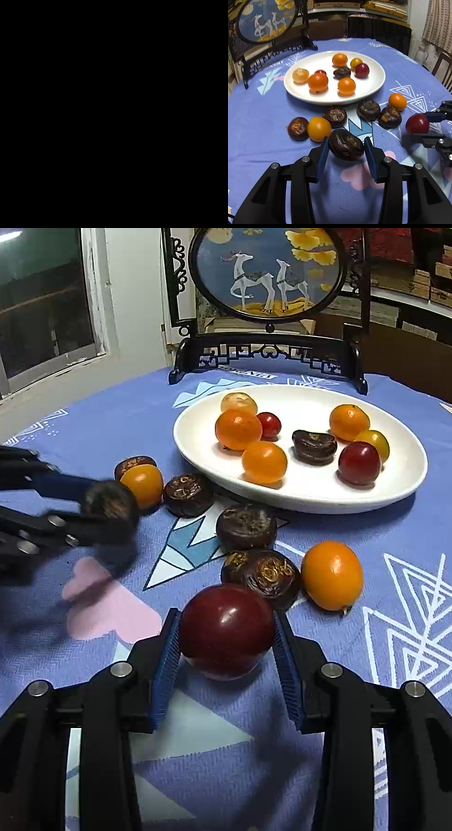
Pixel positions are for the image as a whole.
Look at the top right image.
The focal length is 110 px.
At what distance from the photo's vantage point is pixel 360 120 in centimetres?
18.8

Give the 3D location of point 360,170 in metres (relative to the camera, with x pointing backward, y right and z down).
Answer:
(-0.131, 0.028, 0.083)

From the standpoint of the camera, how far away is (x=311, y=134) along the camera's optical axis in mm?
146

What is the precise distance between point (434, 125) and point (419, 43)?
5.258 ft

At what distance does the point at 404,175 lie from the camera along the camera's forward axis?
0.06 meters

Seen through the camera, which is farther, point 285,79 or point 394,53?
point 394,53

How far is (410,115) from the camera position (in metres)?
0.19

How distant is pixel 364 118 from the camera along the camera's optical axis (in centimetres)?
18.1

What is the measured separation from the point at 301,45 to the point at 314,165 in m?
0.58

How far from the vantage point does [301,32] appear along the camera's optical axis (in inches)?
15.89

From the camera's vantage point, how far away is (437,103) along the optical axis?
0.679 feet

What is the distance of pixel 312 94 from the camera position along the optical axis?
0.22m

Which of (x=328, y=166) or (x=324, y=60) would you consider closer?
(x=328, y=166)

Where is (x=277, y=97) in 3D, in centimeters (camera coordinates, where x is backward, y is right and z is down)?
(-23.9, -16.1, -3.8)

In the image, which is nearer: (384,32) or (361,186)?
(361,186)

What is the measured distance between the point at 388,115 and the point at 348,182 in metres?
0.12

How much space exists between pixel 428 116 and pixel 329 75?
9.87 inches
